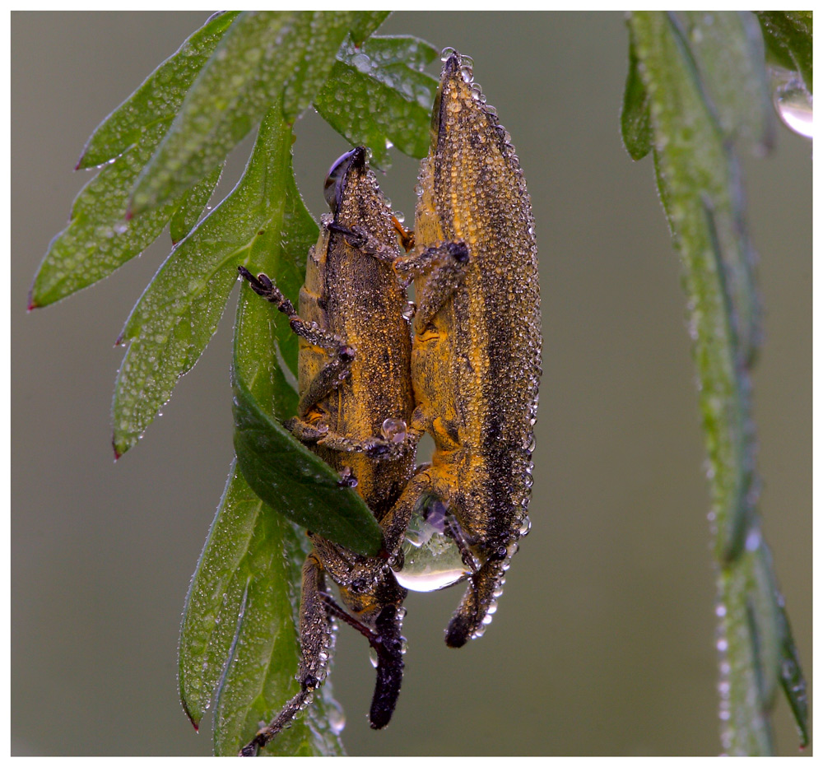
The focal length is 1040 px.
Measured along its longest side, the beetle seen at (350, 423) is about 1.6cm.
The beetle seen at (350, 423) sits 2.9cm from the camera.
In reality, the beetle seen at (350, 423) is 0.3cm wide.
